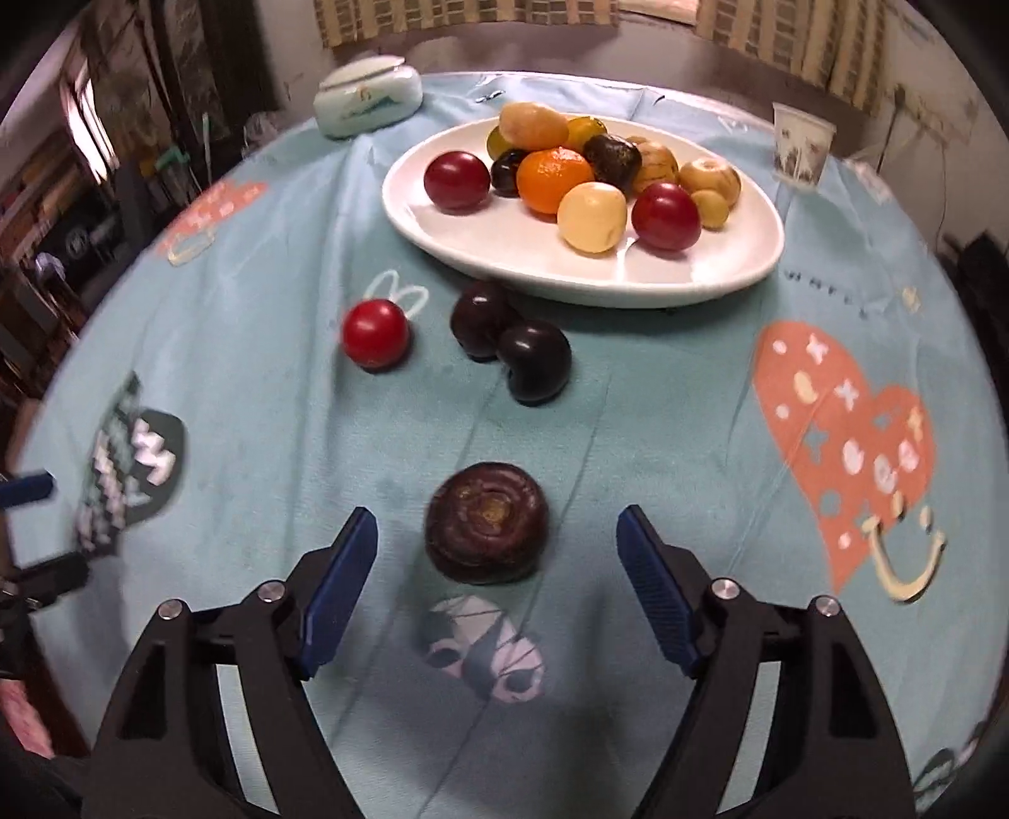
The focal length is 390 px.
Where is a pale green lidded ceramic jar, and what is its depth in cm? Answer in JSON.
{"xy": [369, 94], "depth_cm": 30.0}
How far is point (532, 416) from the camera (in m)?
0.15
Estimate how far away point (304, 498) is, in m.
0.14
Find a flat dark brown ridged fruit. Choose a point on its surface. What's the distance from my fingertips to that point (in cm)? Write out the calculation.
Where the fingertips would meet: at (503, 518), depth ≈ 12.9 cm
Flat dark brown ridged fruit: at (485, 531), depth ≈ 11.6 cm
Forward = object depth - fingertip depth = 11.6 - 12.9 = -1.3 cm
Right of the fingertips ≈ -0.5 cm
Down from the fingertips ≈ 0.1 cm
Total distance = √(forward² + right² + down²) = √((-1.3)² + (-0.5)² + 0.1²) = 1.4 cm
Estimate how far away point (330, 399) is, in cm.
16.2
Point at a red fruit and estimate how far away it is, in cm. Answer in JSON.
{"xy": [376, 333], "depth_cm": 15.9}
